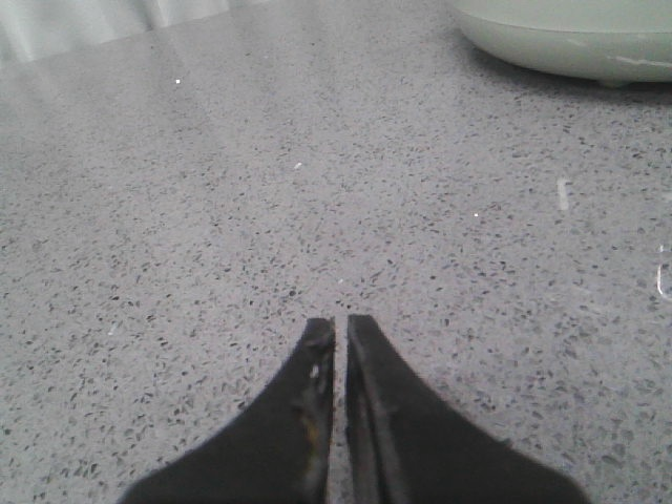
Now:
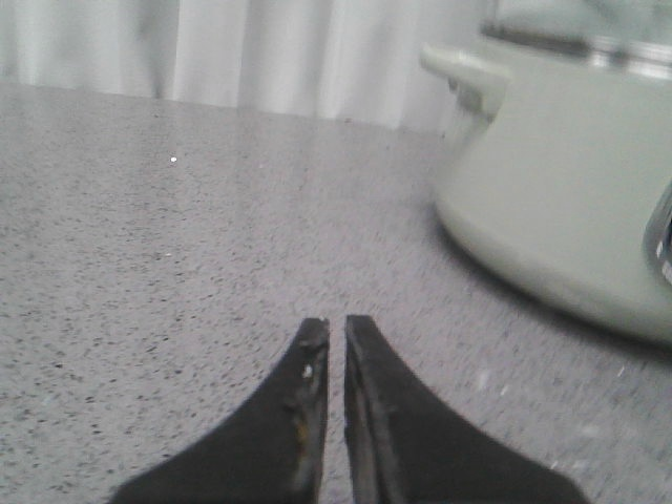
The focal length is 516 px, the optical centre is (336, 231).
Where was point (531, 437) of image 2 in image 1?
[616, 223]
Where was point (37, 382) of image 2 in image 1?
[99, 318]
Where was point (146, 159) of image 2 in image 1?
[152, 90]
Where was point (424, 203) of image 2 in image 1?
[448, 30]
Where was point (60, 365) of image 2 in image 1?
[116, 297]
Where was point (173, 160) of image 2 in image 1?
[178, 81]
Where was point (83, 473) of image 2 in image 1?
[159, 381]
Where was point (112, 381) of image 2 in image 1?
[168, 296]
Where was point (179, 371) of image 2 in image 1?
[227, 269]
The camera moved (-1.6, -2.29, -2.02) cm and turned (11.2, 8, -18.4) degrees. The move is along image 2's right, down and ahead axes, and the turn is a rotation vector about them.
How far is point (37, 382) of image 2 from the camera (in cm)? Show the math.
Match in image 1: (99, 318)
Lens distortion: small
With the camera's turn undone = (99, 318) rotated by (-11.2, -8, 18.4) degrees = (-41, 333)
Disparity in x = -41 − 37 = -78 px
Pixels from centre = -41 − 336 = -377 px
Depth = (focal length × move right − pixels from centre × move ahead) / disparity = (516 × (-1.6) − (-377) × (-2.02)) / (-78) = (-825.6 − 761.54) / (-78) = -1587.14 / (-78) = 20.3 cm
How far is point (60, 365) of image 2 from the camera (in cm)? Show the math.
Match in image 1: (116, 297)
Lens distortion: small
With the camera's turn undone = (116, 297) rotated by (-11.2, -8, 18.4) degrees = (-11, 316)
Disparity in x = -11 − 60 = -71 px
Pixels from centre = -11 − 336 = -347 px
Depth = (focal length × move right − pixels from centre × move ahead) / disparity = (516 × (-1.6) − (-347) × (-2.02)) / (-71) = (-825.6 − 700.94) / (-71) = -1526.54 / (-71) = 21.5 cm
